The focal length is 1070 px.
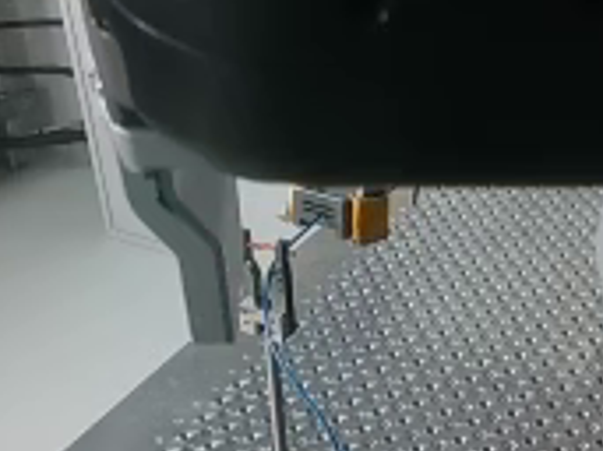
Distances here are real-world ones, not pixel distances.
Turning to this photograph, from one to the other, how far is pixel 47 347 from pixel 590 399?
56.97 inches

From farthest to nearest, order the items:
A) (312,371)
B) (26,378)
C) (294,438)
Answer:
(26,378) → (312,371) → (294,438)

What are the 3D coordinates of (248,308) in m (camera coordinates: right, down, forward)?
(-0.039, 0.062, 0.796)

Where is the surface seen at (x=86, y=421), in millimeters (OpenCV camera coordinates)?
(-361, 330, 1811)

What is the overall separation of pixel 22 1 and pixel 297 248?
65.47 inches

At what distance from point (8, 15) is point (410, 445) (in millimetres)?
1947

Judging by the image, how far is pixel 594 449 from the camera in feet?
2.185

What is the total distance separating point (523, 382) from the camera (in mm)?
727

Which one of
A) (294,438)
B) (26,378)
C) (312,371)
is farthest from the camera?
(26,378)

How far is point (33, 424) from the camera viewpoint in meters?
1.814

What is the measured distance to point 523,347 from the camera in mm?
761

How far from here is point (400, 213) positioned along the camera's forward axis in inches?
36.86

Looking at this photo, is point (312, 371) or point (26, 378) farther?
point (26, 378)

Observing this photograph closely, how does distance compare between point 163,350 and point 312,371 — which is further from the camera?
point 163,350

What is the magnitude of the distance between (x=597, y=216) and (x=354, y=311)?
24.8 centimetres

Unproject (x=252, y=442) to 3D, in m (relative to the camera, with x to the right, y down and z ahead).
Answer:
(-0.032, 0.141, 0.694)

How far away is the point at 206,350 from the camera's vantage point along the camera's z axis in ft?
2.565

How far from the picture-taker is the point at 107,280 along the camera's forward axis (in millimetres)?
2171

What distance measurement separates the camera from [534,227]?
903 mm

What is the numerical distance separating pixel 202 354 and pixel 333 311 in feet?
0.345

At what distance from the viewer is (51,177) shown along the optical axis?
8.416 ft

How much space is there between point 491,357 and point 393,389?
77 mm
